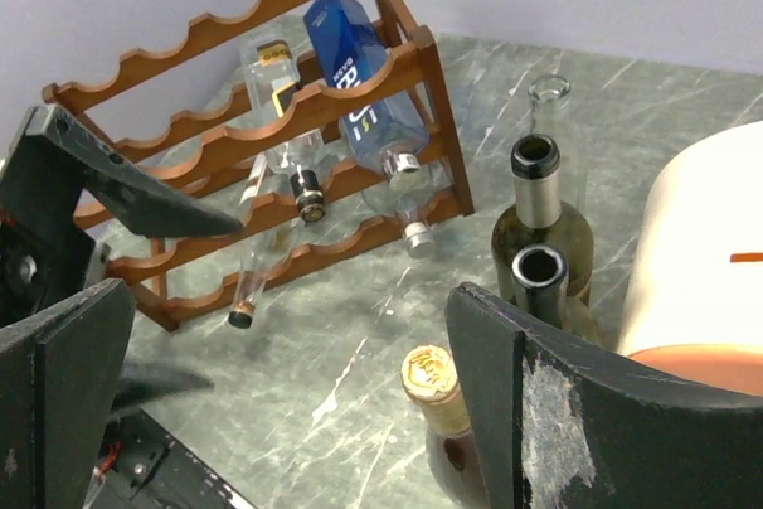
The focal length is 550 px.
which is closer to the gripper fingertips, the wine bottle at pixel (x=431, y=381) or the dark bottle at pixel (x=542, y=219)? The wine bottle
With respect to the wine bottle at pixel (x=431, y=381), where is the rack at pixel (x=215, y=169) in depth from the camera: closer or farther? Farther
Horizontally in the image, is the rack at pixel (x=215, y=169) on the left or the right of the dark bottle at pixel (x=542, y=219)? Left
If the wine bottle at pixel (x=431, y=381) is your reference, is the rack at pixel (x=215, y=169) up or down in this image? Up
